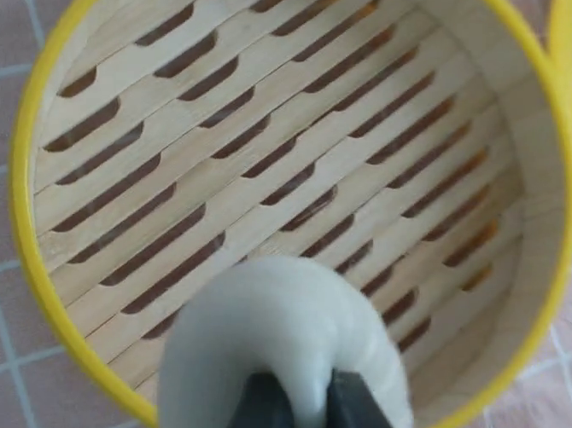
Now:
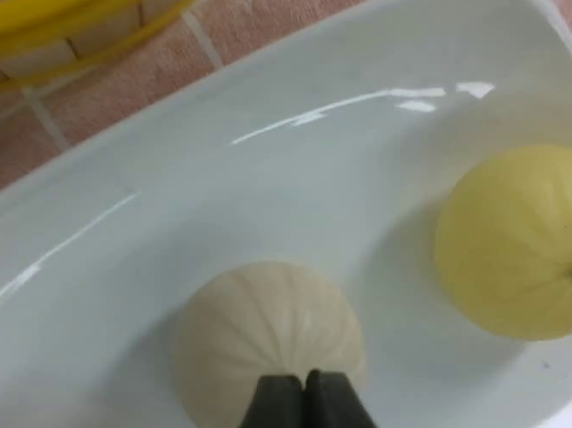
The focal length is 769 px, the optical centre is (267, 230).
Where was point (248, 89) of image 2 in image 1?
out of view
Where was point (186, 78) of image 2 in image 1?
out of view
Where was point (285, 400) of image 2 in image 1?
on the gripper
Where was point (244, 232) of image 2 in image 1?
out of view
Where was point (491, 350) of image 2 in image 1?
out of view
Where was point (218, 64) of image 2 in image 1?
out of view
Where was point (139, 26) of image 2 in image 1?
out of view
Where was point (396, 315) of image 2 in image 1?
out of view
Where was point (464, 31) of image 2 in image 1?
out of view
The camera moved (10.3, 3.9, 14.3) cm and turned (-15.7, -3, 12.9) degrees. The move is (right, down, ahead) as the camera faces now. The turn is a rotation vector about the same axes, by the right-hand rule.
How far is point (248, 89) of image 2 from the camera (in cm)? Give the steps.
Match in image 1: out of view, so can't triangulate
Estimated depth ≈ 20.4 cm
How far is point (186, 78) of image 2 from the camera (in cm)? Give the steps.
Match in image 1: out of view, so can't triangulate
Estimated depth ≈ 21.4 cm
